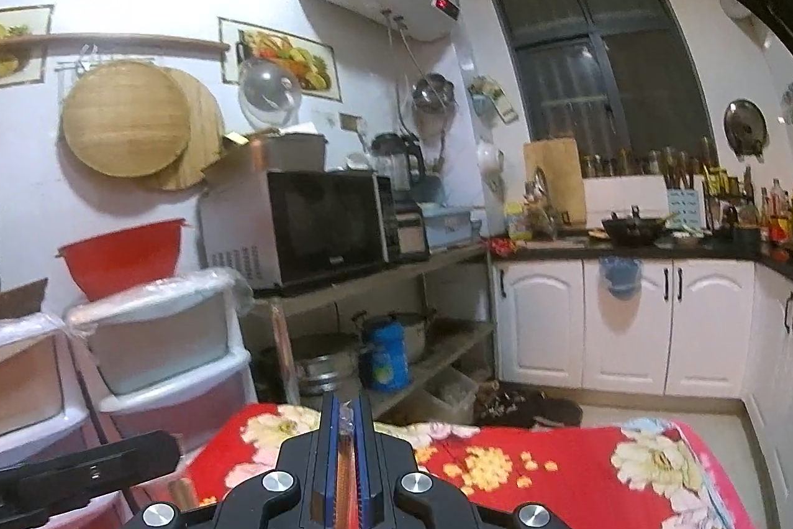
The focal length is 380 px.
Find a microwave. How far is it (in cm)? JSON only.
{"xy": [294, 230], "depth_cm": 82.6}
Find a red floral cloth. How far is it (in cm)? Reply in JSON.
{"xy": [629, 503], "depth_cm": 29.6}
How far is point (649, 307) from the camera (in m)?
1.157
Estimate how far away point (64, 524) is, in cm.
45.5
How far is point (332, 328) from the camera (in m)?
1.398
